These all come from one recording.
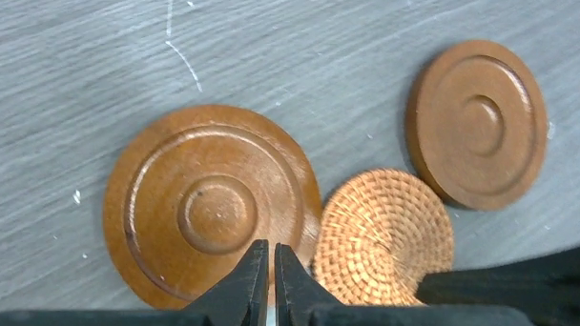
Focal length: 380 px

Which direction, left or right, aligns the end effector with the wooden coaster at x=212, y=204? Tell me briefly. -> Left, I think.
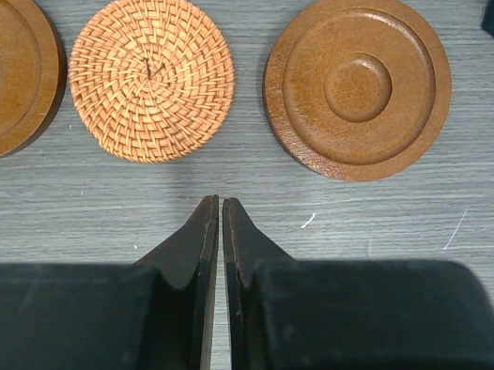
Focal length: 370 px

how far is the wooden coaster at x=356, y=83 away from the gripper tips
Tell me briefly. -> Something like 0.123 m.
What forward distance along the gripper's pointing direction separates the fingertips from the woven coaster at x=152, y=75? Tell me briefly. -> The woven coaster at x=152, y=75: 0.094 m.
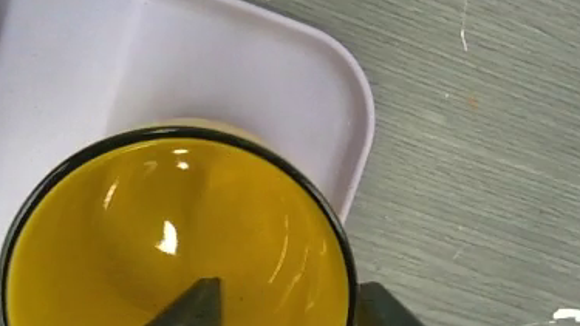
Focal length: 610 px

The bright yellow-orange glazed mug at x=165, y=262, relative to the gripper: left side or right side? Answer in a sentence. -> The answer is left.
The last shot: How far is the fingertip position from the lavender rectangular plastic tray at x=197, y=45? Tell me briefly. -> Estimated at 0.115 m.
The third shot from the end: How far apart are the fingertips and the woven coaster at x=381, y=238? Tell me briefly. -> 0.097 m in a straight line.
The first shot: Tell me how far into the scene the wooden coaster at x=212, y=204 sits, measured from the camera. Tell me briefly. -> Somewhere near 0.188 m.
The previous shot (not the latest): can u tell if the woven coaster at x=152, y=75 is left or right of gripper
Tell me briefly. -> My answer: left.
